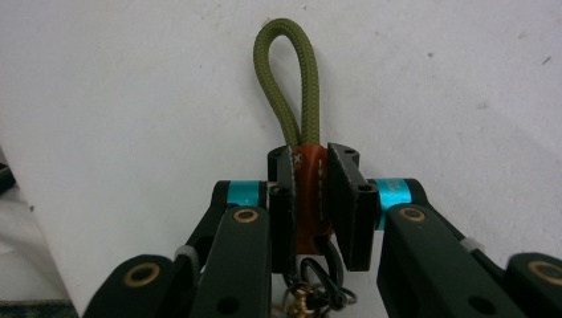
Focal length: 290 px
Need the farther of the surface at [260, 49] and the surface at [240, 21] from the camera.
the surface at [240, 21]
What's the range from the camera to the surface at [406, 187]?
roughly 3 inches
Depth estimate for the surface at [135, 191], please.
roughly 6 inches
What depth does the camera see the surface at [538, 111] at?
roughly 5 inches
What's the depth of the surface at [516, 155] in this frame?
roughly 4 inches
